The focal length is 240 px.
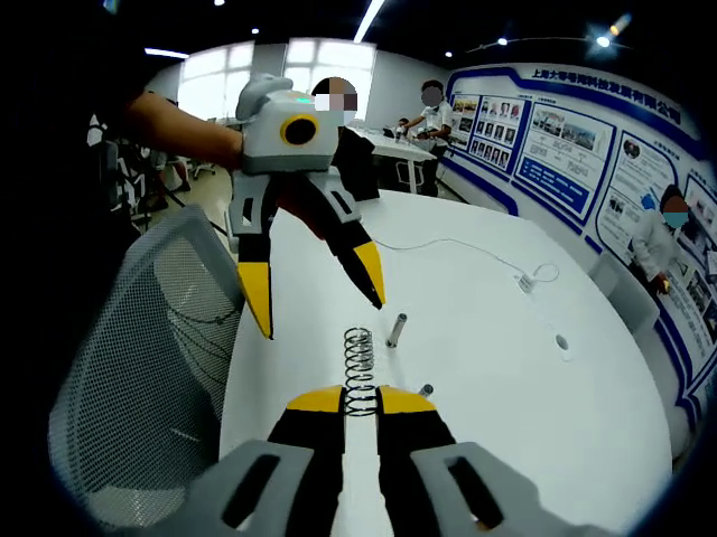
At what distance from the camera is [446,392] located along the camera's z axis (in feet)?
0.872

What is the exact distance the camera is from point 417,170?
7.552ft

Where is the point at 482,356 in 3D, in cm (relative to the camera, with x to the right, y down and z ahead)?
(18.4, 12.1, 31.6)

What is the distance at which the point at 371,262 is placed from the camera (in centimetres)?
17.6

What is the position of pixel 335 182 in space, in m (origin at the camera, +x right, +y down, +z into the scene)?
(-0.023, -0.081, 0.191)

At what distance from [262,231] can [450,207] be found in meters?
0.807

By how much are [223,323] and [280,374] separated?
14.3 centimetres

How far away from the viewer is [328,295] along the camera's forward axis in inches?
14.60

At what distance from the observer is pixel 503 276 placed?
0.503 metres

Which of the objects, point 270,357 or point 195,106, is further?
point 195,106

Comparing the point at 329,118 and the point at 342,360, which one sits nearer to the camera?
the point at 329,118

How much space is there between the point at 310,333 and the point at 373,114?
4.670 m

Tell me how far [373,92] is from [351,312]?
468.6cm

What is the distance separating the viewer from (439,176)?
13.408ft

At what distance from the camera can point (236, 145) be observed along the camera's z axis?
0.194 metres

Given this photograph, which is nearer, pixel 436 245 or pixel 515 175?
pixel 436 245

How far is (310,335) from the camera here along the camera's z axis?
0.307 metres
